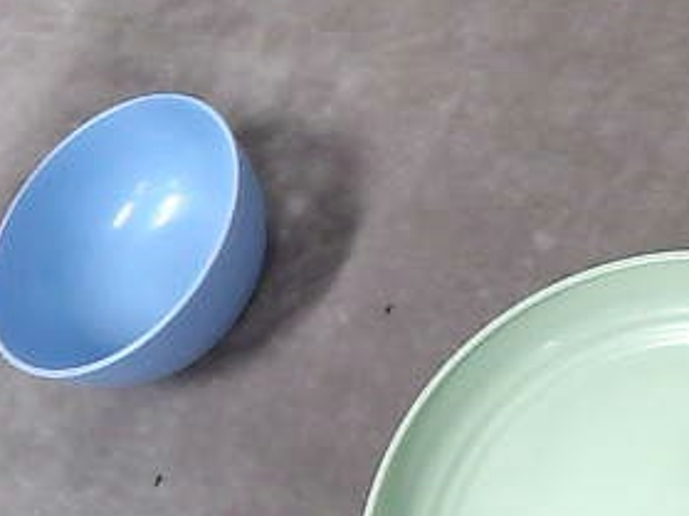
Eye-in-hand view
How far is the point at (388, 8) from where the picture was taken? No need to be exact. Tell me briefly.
Its depth is about 0.54 metres.
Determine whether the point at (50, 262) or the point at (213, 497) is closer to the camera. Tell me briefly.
The point at (213, 497), I think.
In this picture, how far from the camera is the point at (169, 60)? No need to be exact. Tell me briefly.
Roughly 0.61 metres from the viewpoint.
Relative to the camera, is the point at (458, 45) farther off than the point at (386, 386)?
yep
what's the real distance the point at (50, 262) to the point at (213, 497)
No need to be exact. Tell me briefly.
Close to 0.15 metres.
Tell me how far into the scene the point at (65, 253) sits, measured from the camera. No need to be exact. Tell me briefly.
That's 0.52 metres.
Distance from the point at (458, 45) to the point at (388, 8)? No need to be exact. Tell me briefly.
Approximately 0.05 metres.
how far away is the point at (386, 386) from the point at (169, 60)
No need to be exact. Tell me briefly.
That's roughly 0.26 metres.
